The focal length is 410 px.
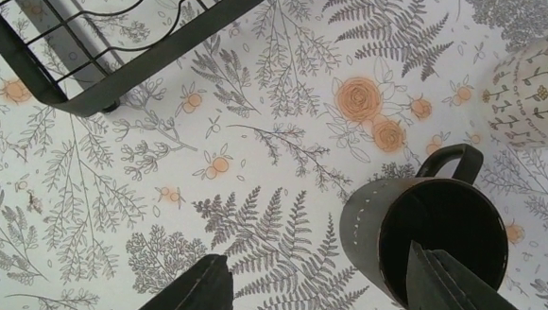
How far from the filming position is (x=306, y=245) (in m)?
0.338

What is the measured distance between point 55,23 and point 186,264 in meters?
0.221

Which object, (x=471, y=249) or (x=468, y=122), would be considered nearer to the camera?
(x=471, y=249)

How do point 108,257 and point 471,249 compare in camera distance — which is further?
point 108,257

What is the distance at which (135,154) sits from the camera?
1.110 feet

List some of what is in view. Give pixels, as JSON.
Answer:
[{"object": "black ceramic mug", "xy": [392, 232]}]

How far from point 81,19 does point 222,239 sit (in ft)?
0.699

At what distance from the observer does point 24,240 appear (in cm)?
33.2

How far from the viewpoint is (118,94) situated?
0.323 m

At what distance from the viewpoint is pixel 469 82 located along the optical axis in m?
0.351

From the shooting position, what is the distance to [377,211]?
0.809ft

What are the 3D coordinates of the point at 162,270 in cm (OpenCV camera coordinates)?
(-8.5, 9.0, 33.3)

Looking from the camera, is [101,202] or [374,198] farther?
[101,202]

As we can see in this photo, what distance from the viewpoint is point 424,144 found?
346mm

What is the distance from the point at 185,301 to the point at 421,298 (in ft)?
0.170

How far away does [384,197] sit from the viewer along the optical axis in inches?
9.95

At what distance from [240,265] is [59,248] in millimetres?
137

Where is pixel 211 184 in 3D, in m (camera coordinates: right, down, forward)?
(-0.050, 0.024, 0.339)
